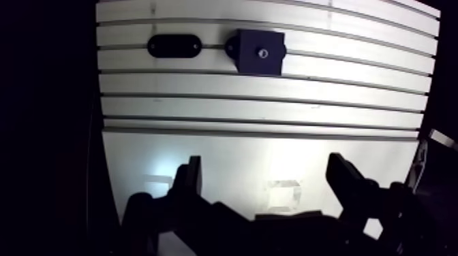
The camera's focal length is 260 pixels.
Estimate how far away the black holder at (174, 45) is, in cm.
49.2
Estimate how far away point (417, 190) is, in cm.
62.5
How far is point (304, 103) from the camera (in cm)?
52.9
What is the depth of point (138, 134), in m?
0.538
